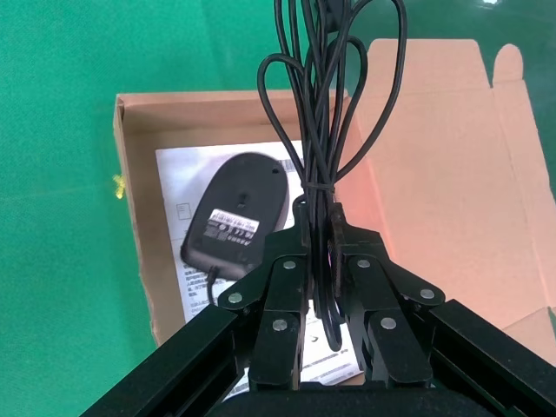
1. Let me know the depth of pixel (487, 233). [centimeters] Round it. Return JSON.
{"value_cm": 34}
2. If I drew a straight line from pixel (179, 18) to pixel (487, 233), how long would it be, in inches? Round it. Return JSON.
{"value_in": 13}
